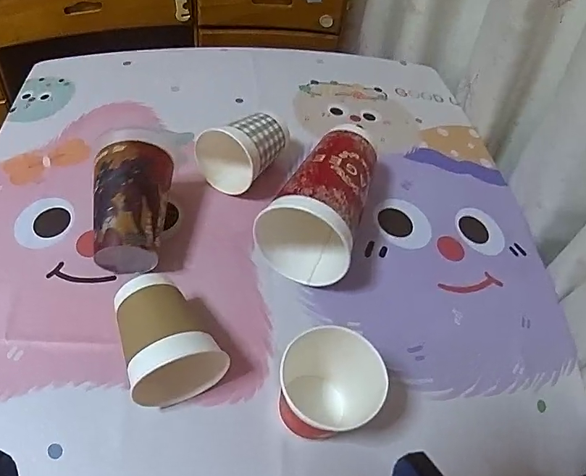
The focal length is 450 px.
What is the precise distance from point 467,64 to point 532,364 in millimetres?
534

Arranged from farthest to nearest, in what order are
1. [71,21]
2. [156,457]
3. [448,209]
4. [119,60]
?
1. [71,21]
2. [119,60]
3. [448,209]
4. [156,457]

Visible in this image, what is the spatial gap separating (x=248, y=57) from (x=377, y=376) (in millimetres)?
596

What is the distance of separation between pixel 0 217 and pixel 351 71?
0.60 meters

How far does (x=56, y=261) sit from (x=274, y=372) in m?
0.25

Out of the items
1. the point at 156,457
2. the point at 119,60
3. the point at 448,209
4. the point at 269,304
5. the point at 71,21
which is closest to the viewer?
the point at 156,457

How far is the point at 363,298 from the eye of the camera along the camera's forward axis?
17.66 inches

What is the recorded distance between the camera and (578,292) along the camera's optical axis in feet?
1.56

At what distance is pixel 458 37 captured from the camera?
0.74m

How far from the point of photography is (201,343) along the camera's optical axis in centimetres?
32.2

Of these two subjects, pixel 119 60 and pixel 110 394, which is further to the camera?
pixel 119 60

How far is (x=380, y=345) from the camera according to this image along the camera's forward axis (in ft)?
1.37

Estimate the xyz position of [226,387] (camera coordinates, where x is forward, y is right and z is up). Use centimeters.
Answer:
(36.4, -5.6, -12.7)

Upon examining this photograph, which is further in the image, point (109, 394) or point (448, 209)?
point (448, 209)

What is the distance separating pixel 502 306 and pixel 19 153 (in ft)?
2.07

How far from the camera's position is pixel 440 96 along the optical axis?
758mm

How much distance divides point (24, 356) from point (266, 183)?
0.33m

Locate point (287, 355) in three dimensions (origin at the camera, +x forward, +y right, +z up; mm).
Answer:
(309, -3, -82)

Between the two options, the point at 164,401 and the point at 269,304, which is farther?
the point at 269,304

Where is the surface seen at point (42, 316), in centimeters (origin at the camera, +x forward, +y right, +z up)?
(37.0, -23.5, -6.9)

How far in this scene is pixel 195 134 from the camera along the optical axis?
56.6cm

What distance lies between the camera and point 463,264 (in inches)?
20.04

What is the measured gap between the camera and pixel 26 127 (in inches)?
21.34
